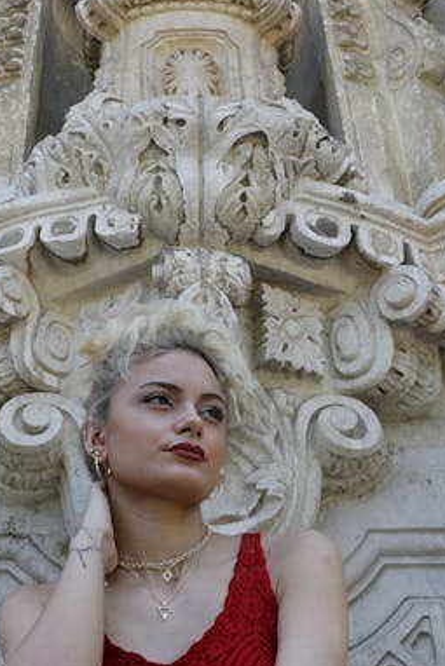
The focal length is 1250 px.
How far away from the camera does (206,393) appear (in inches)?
95.7

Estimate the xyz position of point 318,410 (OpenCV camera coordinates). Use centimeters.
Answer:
(28, 22, 371)

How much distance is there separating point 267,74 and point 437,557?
227cm

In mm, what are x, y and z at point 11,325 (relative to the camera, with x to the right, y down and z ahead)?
(-642, -23, 3804)

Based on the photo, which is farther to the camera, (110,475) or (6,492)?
(6,492)

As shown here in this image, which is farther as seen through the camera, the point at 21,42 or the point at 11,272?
the point at 21,42

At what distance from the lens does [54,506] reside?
3.66 m

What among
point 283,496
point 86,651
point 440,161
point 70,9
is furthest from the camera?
point 70,9

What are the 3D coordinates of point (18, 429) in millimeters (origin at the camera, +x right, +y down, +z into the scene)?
(-582, 275, 3591)

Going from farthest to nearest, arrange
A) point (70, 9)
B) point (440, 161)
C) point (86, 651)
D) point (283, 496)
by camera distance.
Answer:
point (70, 9) > point (440, 161) > point (283, 496) > point (86, 651)

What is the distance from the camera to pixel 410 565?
11.9ft

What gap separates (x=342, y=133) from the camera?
503 cm

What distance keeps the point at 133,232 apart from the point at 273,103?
2.54 ft

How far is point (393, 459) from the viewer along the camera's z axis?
3830mm

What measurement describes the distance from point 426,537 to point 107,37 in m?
2.65

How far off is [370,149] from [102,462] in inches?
110

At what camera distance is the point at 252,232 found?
384cm

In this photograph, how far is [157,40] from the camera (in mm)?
5159

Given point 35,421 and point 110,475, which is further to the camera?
point 35,421

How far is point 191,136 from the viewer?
3.91 metres

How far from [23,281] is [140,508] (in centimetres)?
160

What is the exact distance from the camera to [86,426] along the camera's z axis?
253cm

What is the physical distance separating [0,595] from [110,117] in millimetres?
1568
